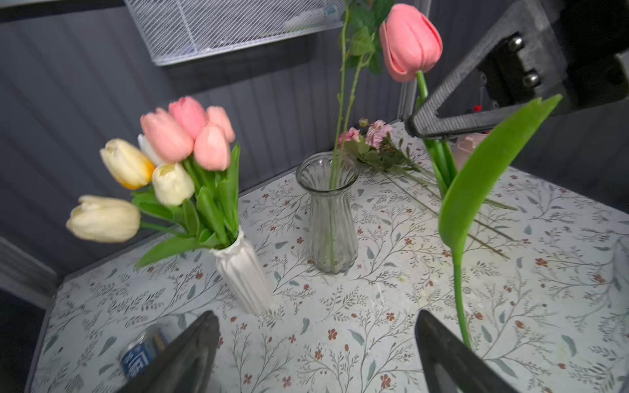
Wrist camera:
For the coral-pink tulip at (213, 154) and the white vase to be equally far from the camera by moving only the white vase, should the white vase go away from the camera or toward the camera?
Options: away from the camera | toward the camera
toward the camera

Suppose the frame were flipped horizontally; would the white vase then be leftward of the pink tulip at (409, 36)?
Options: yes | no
no

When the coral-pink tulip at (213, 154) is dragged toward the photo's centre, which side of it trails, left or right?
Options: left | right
left

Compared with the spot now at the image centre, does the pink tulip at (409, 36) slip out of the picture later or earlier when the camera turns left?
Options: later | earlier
earlier

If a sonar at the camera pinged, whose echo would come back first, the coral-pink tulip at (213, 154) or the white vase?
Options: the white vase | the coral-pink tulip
the coral-pink tulip

